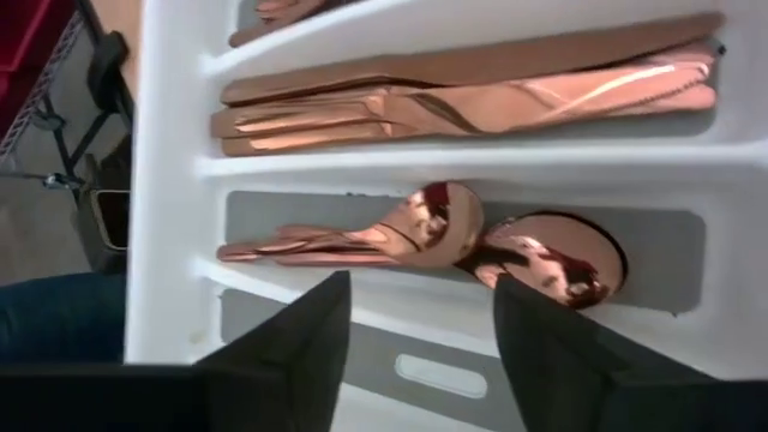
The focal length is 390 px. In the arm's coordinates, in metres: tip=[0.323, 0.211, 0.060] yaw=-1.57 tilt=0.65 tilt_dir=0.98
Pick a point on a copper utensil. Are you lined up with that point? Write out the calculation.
Copper utensil: at (499, 61)
Spot straight below the gripper: (474, 265)
Gap right in the image: about 0.005 m
Gap up in the image: about 0.079 m
Image right, in the arm's axes = (cos(yaw), sin(yaw)) = (cos(-1.57), sin(-1.57)) = (0.001, -1.000)
Image up, in the arm's axes = (-sin(yaw), cos(yaw)) = (1.000, 0.001)
Move = gap right * image right + gap up * image up = 0.005 * (0.001, -1.000) + 0.079 * (1.000, 0.001) = (0.079, -0.005) m
Target = tip + move = (0.323, 0.211) + (0.079, -0.005) = (0.402, 0.206) m
Length of the move = sqrt(0.079^2 + (-0.005)^2) = 0.079 m
Lined up (within 0.02 m)? 0.079 >= 0.02, so no
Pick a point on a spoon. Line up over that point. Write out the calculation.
Spoon: at (425, 234)
Spot straight below the gripper: (474, 265)
Gap right in the image: about -0.016 m
Gap up in the image: about 0.012 m
Image right, in the arm's axes = (cos(yaw), sin(yaw)) = (cos(-1.57), sin(-1.57)) = (0.001, -1.000)
Image up, in the arm's axes = (-sin(yaw), cos(yaw)) = (1.000, 0.001)
Move = gap right * image right + gap up * image up = -0.016 * (0.001, -1.000) + 0.012 * (1.000, 0.001) = (0.012, 0.016) m
Target = tip + move = (0.323, 0.211) + (0.012, 0.016) = (0.335, 0.227) m
Length of the move = sqrt(0.012^2 + 0.016^2) = 0.02000 m
Lined up before moving (within 0.02 m)? 0.02000 >= 0.02, so no
